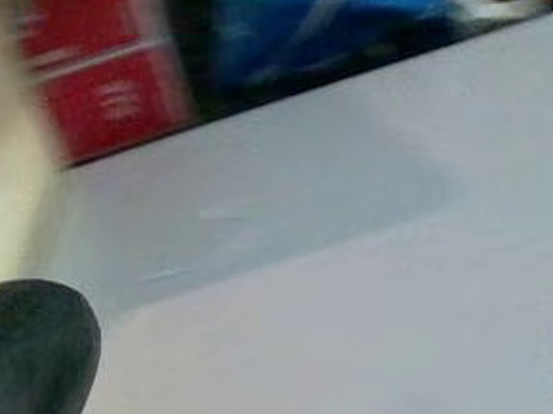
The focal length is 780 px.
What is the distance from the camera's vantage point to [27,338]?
0.082 m

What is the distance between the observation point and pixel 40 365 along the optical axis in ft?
0.276

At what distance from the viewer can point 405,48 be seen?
921 mm

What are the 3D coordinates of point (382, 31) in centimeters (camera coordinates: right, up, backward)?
(12.1, 20.1, -90.5)

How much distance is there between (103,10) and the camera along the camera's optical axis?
0.828 m

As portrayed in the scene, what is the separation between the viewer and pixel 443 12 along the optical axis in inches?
35.69

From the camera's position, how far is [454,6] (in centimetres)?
91.2

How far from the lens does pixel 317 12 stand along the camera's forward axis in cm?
88.5

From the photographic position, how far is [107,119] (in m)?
0.847

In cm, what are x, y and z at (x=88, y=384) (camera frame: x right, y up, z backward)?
(-2.5, -2.3, -10.1)

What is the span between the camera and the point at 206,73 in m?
0.946
